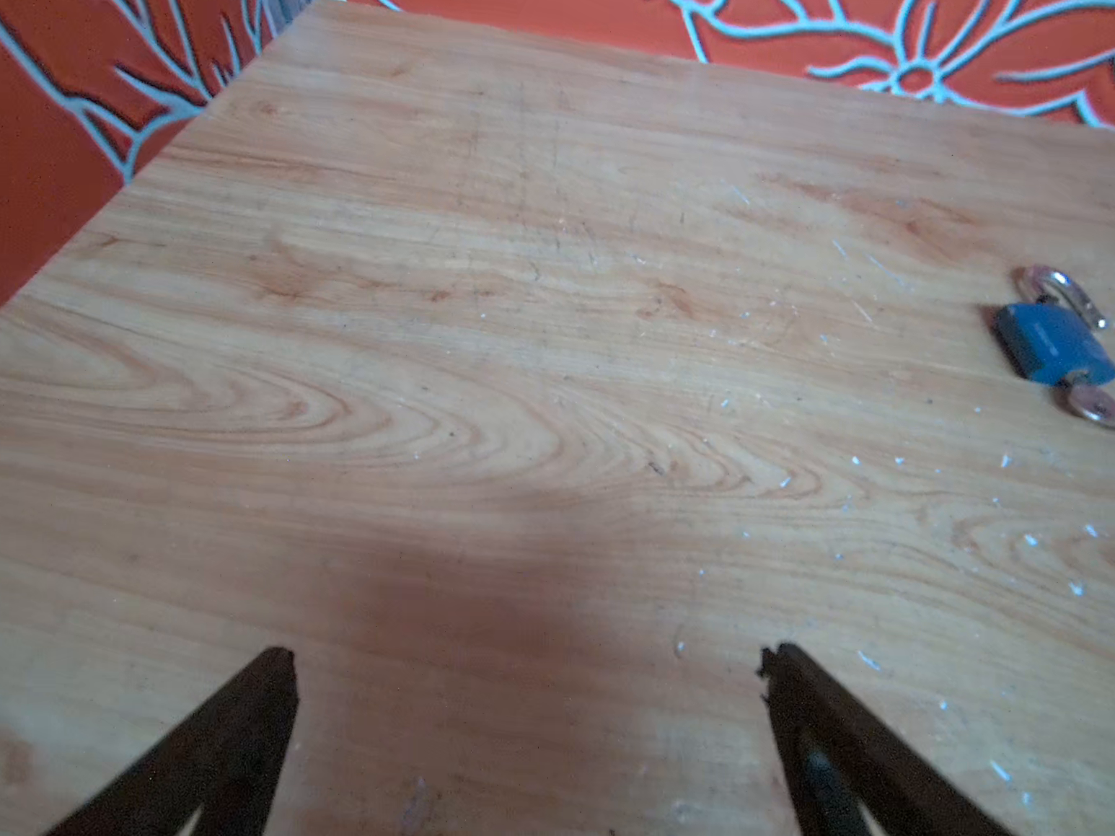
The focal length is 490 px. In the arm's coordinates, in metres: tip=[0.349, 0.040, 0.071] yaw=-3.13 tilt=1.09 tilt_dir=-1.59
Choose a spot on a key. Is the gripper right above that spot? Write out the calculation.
Key: at (1095, 405)
Where the gripper would land: (512, 706)
Gap right in the image ≈ 0.254 m
Gap up in the image ≈ 0.104 m
Image right, in the arm's axes = (cos(yaw), sin(yaw)) = (cos(-3.13), sin(-3.13)) = (-1.000, -0.012)
Image up, in the arm's axes = (-sin(yaw), cos(yaw)) = (0.012, -1.000)
Move = gap right × image right + gap up × image up = 0.254 × (-1.000, -0.012) + 0.104 × (0.012, -1.000) = (-0.253, -0.107) m
New position = tip + move = (0.349, 0.040) + (-0.253, -0.107) = (0.096, -0.067) m
Length of the move = √((-0.253)² + (-0.107)²) = 0.275 m
Lined up (within 0.02 m)? 0.275 ≥ 0.02, so no
